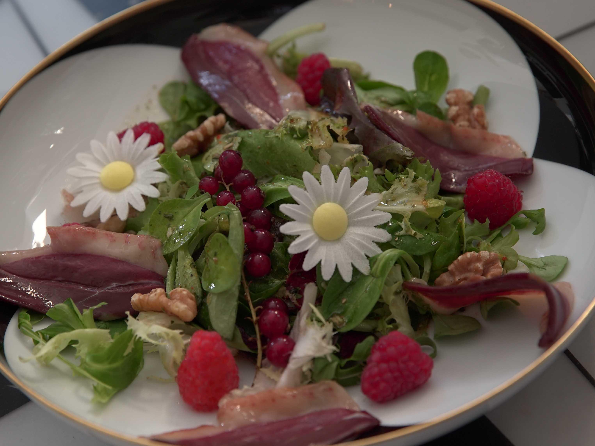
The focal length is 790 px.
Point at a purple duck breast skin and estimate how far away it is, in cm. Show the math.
Position in the image: (444, 156)
Edges: (363, 109), (530, 173)
Size in pixels = √((530 - 363)² + (173 - 109)²) = 179 px
True size ≈ 6.7 cm
Depth = focal length · true size / size in pixels = 790 · 6.7 / 179 = 29.6 cm
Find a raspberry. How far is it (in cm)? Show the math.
Position in the image: (206, 371)
Edges: (202, 411), (212, 331)
Size in pixels = √((212 - 202)² + (411 - 331)²) = 81 px
True size ≈ 2.4 cm
Depth = focal length · true size / size in pixels = 790 · 2.4 / 81 = 23.4 cm
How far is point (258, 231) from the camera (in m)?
0.260
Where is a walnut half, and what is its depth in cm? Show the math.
Position in the image: (471, 269)
Edges: (434, 281), (499, 260)
Size in pixels = √((499 - 434)² + (281 - 260)²) = 68 px
True size ≈ 2.2 cm
Depth = focal length · true size / size in pixels = 790 · 2.2 / 68 = 25.6 cm
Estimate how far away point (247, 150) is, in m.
0.291
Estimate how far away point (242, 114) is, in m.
0.330
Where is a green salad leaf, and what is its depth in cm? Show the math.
Position in the image: (231, 293)
Edges: (222, 336), (238, 209)
Size in pixels = √((238 - 222)² + (336 - 209)²) = 128 px
True size ≈ 4.1 cm
Depth = focal length · true size / size in pixels = 790 · 4.1 / 128 = 25.3 cm
